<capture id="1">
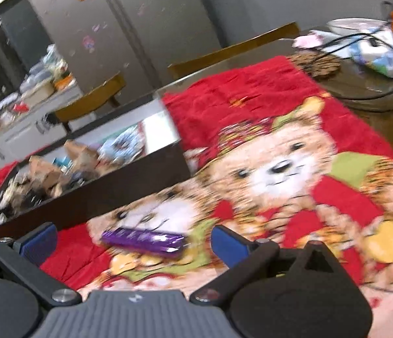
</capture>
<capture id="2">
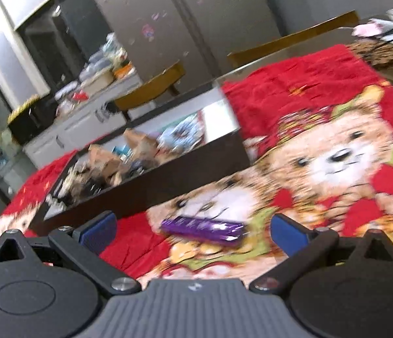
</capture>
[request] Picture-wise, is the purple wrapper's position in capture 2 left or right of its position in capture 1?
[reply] right
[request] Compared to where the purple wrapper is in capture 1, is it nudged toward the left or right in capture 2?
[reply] right
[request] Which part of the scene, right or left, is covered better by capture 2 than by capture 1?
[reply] left
